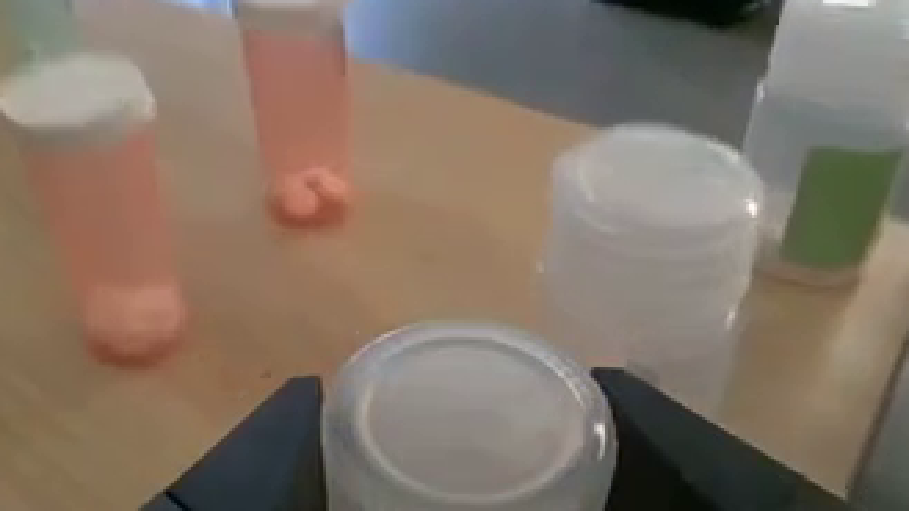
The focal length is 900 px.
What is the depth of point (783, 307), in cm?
20.5
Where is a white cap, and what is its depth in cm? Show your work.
Pixel: (73, 100)
Opposite edges: (4, 114), (148, 88)
Apparent span = sqrt((148 - 4)**2 + (114 - 88)**2) = 146 px
Actual span ~ 2.5 cm
Distance = focal length * actual span / apparent span = 900 * 2.5 / 146 = 15.4 cm
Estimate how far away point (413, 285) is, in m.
0.212
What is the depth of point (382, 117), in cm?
27.4
